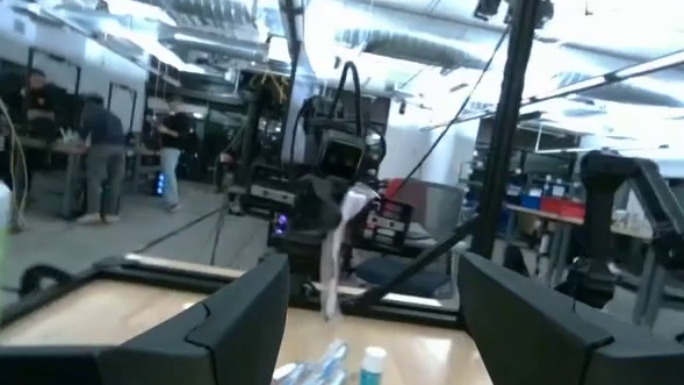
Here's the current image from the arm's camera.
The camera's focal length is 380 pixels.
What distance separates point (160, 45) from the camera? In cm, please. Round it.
About 532 cm from the camera.

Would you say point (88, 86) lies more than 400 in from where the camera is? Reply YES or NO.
NO

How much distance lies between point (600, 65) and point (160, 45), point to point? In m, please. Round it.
~5.74 m

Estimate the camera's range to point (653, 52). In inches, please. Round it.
That's 169 in.

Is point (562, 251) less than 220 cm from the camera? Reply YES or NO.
NO

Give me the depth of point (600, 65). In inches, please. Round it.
Looks like 177 in.

